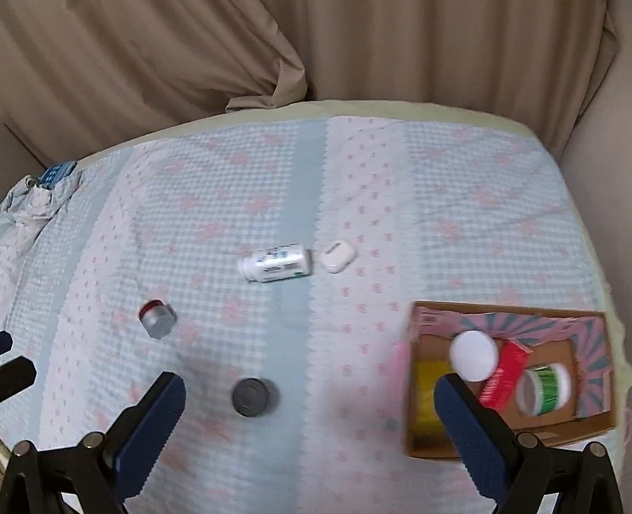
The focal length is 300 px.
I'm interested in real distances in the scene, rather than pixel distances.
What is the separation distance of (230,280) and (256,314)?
0.255ft

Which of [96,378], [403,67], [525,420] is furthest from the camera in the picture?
[403,67]

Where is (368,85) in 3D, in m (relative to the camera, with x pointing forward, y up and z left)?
(0.719, 0.484, -0.148)

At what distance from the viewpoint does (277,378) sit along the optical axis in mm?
376

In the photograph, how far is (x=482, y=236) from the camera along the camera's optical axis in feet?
1.440

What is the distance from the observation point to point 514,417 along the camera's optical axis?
287 mm

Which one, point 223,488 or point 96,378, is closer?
point 223,488

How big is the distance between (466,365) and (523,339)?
0.369 feet

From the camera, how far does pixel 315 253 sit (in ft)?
1.538

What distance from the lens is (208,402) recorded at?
14.38 inches

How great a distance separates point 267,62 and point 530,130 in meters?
0.721

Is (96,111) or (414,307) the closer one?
(414,307)

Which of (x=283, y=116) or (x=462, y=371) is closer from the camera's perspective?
(x=462, y=371)

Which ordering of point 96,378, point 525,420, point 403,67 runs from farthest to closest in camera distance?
1. point 403,67
2. point 96,378
3. point 525,420

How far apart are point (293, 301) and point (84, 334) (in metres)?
0.441

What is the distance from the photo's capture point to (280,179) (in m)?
0.566

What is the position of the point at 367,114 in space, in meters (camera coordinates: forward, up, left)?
(0.649, 0.348, -0.125)

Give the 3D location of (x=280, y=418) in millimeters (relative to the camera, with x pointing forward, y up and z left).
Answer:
(345, -212, 46)

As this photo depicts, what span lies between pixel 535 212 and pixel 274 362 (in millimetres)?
538

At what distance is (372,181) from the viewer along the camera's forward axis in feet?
1.738

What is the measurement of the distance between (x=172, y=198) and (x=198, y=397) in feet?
1.401

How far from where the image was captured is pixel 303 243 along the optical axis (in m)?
0.482

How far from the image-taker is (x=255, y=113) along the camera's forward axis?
0.723 meters
